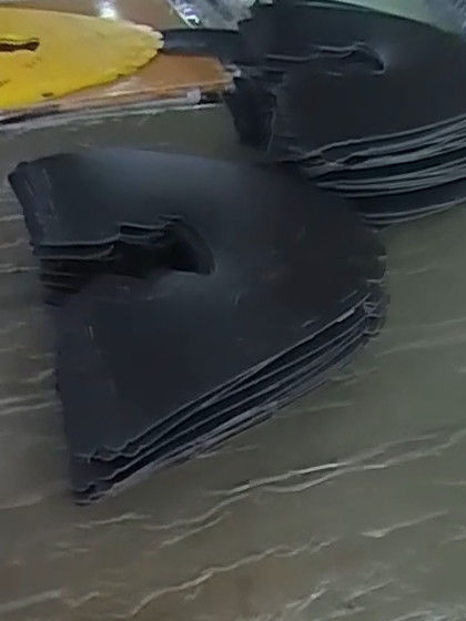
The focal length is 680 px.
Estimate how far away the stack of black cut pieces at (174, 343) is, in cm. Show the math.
Opposite edges: (47, 301), (386, 301)
Real span ≈ 23.2 cm
Apparent span = 386 - 47 = 339 px
Distance from the camera = focal length · real span / apparent span = 680 · 23.2 / 339 = 46.5 cm
